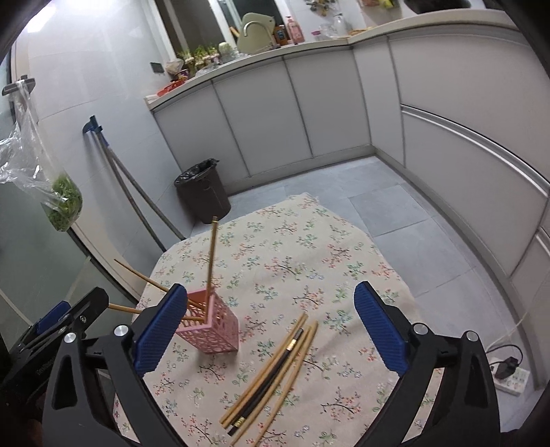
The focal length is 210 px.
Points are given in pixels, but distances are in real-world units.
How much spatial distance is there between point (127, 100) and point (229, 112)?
591 mm

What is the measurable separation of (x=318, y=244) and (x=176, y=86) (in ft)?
4.461

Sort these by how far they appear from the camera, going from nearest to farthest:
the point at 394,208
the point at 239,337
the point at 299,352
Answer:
the point at 299,352 → the point at 239,337 → the point at 394,208

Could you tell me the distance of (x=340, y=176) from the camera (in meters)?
1.178

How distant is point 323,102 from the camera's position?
1.038m

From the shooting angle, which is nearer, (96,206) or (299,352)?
(299,352)

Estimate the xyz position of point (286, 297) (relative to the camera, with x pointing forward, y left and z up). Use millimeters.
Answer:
(381, -29, -131)

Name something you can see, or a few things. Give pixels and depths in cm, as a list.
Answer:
- pink holder [215, 327]: 27.9 cm
- tablecloth [303, 248]: 45.0 cm
- bin [203, 191]: 108.3 cm
- loose chopsticks [275, 368]: 27.5 cm

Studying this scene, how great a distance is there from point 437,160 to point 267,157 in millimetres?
942

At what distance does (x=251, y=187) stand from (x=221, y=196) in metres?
0.249

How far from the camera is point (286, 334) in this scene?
1.051 feet

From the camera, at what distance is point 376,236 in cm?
76.0

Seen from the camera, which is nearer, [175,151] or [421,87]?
[421,87]

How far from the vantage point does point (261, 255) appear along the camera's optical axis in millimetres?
476

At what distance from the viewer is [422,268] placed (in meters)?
0.576

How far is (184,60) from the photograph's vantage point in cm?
122.4

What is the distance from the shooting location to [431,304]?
473 millimetres

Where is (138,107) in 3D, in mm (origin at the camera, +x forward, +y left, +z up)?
(861, 731, 661)
